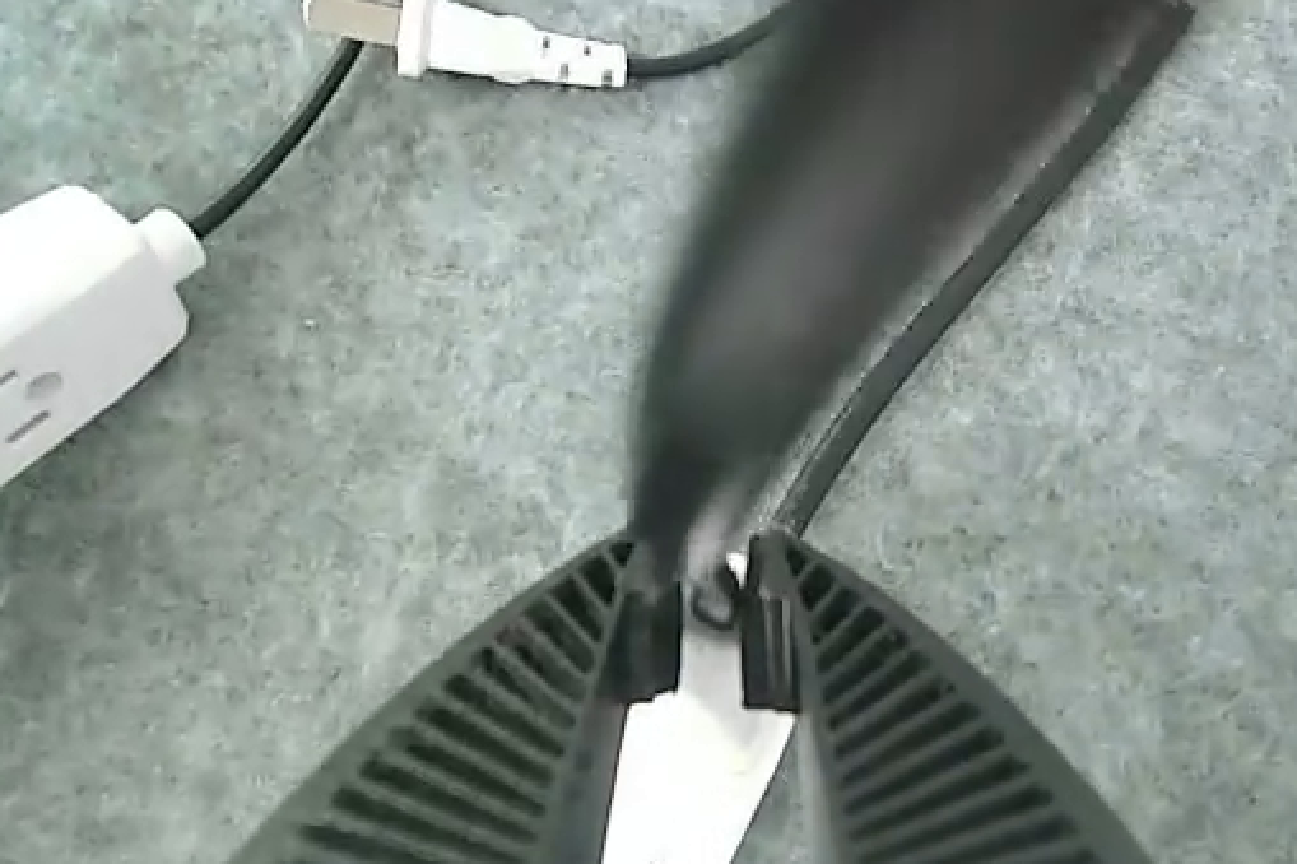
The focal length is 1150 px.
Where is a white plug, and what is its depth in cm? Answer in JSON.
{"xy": [439, 34], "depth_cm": 19.2}
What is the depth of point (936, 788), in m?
0.092
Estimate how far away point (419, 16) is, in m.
0.191
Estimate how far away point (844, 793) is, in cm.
9.3
